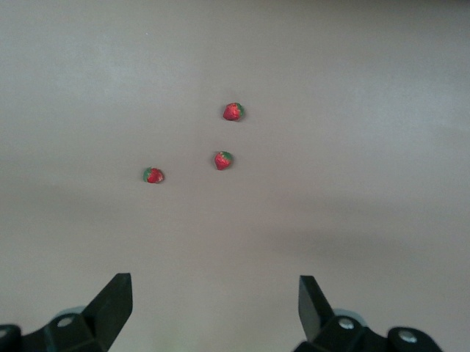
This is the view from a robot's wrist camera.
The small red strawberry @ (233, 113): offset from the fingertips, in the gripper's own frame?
9 millimeters to the right, 135 millimeters up and 380 millimeters forward
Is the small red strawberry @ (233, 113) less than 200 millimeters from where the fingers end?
no
